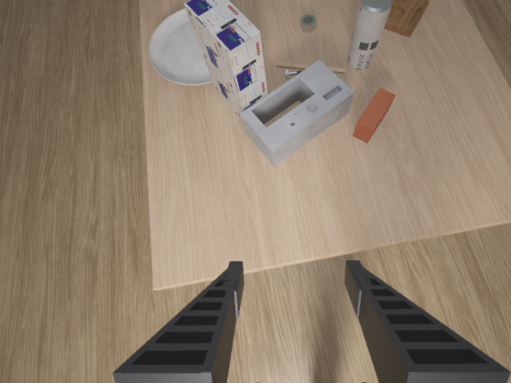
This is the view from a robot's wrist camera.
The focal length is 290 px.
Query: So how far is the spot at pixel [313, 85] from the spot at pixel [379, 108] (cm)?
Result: 12.7 cm
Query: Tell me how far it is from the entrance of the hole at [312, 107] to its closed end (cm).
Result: 0.6 cm
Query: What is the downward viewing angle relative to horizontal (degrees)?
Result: 68 deg
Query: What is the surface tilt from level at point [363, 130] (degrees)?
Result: 90 deg
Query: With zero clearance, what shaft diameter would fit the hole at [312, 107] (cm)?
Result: 2.0 cm
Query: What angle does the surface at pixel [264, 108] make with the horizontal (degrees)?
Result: 89 deg
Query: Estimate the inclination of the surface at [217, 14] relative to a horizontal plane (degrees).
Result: 0 deg
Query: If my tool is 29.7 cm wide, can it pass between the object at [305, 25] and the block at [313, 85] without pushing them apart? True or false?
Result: false
